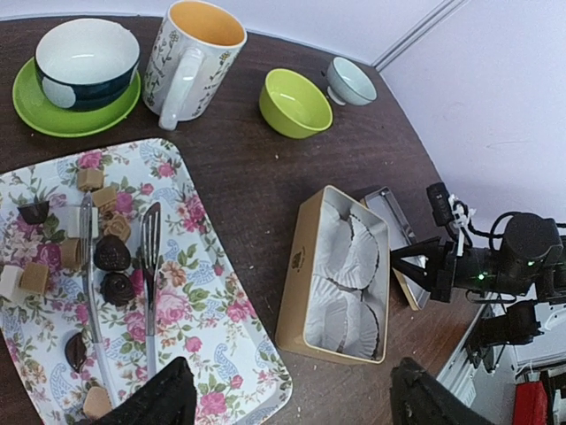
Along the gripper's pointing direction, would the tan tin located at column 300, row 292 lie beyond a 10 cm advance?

Yep

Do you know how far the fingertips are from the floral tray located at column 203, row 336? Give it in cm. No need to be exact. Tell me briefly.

About 18 cm.

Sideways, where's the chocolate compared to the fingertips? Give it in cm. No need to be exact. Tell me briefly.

From here, 14 cm to the left.

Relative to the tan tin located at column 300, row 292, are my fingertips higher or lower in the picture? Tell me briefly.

In the picture, the fingertips appear lower than the tan tin located at column 300, row 292.

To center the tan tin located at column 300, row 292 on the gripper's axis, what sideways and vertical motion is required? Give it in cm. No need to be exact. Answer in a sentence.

To center the tan tin located at column 300, row 292 on the tool axis, the gripper moves 1 cm to the right and 10 cm down.

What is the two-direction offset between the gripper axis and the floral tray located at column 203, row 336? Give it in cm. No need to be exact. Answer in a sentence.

It's 8 cm to the left and 11 cm down in the gripper's frame.

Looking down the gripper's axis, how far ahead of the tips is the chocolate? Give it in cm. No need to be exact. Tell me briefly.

Estimated 12 cm.

